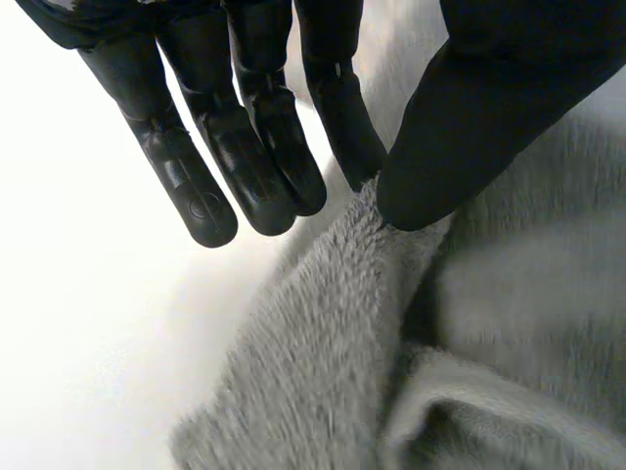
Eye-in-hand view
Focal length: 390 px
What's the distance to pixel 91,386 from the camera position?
35.5 centimeters
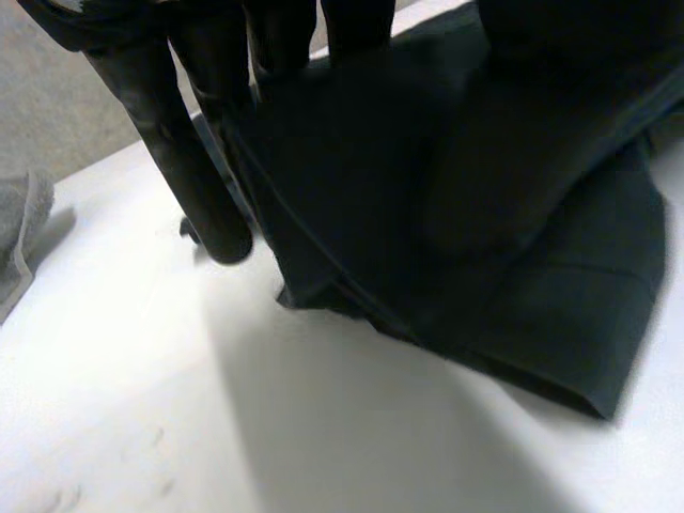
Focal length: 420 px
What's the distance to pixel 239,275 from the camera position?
22.6 centimeters
